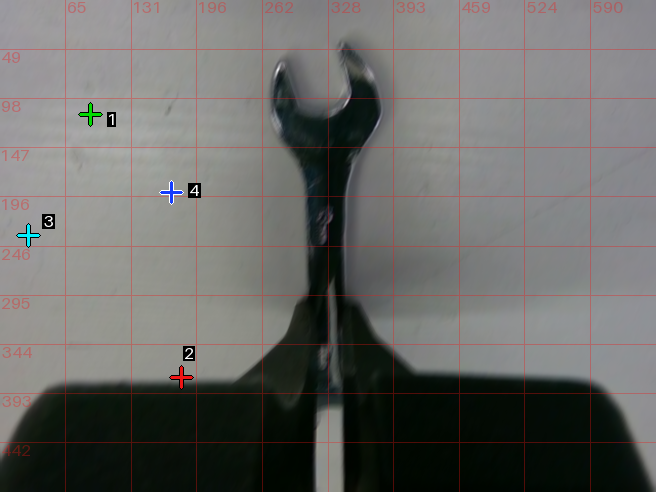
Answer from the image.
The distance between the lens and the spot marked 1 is 11 cm.
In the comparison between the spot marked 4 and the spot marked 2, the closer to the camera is the spot marked 4.
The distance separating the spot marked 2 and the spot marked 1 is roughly 11 cm.
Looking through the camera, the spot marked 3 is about 13 cm away.
